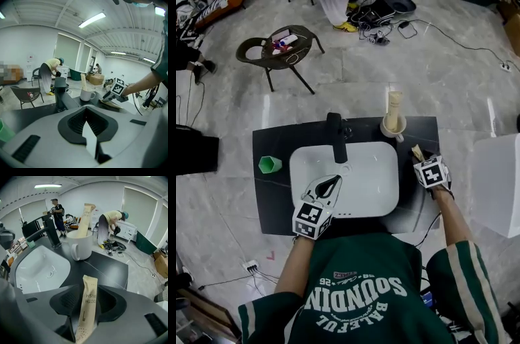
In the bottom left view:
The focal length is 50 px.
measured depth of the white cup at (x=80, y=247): 5.5in
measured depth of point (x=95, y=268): 6.6in
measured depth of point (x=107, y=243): 55.0in
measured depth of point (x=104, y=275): 5.9in
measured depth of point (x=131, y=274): 32.1in
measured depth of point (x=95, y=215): 71.7in
